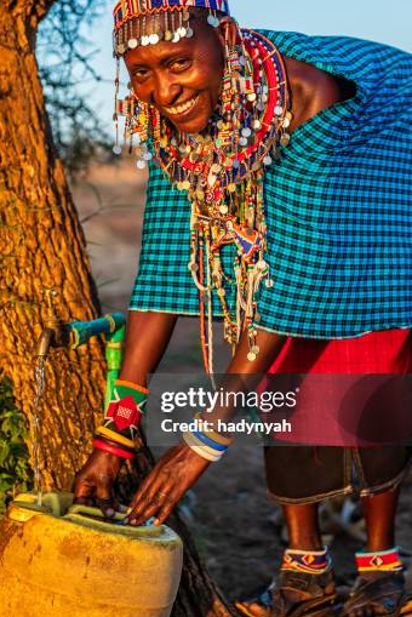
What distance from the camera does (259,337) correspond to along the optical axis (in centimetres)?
281

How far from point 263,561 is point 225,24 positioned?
9.63 ft

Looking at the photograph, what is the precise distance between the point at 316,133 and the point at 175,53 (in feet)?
1.68

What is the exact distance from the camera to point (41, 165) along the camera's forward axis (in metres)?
3.28

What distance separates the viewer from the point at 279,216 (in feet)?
9.40

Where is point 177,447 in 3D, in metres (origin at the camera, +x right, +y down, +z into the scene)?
(-0.08, 0.39, 2.71)

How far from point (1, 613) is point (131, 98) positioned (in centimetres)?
148

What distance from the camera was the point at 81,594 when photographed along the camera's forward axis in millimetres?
2472

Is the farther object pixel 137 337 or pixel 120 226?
pixel 120 226

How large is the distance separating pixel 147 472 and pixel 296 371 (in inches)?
23.8

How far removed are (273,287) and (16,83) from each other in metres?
1.18

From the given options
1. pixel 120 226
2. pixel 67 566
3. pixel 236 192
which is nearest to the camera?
pixel 67 566

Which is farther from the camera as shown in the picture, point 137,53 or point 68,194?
point 68,194

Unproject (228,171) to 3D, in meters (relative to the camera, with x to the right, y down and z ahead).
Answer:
(0.07, -0.40, 2.83)

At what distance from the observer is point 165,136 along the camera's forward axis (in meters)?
2.91

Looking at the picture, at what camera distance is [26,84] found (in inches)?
130

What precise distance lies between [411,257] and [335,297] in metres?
0.34

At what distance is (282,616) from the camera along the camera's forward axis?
3370 millimetres

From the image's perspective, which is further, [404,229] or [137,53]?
[404,229]

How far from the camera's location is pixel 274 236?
2.87 m

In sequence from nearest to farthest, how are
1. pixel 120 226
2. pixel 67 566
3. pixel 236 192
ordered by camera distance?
1. pixel 67 566
2. pixel 236 192
3. pixel 120 226

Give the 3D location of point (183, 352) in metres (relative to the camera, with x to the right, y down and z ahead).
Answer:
(-0.22, 0.43, 9.52)

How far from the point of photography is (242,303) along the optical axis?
2856mm
